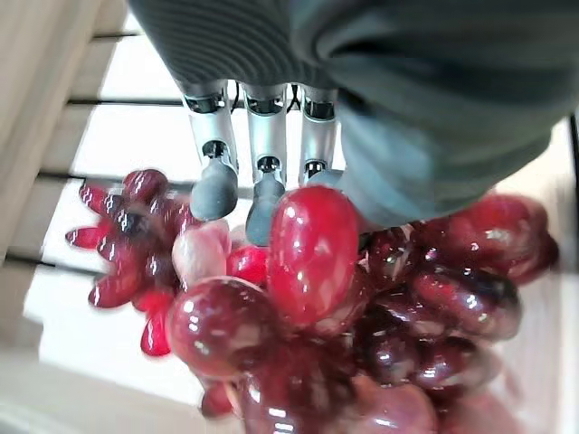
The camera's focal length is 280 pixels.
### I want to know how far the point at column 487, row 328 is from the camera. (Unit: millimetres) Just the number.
83

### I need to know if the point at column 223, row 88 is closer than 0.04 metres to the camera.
no

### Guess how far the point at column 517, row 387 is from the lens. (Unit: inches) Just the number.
4.2

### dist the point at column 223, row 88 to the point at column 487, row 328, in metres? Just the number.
0.112

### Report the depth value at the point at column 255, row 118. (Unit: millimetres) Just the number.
129

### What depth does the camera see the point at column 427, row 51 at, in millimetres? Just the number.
43

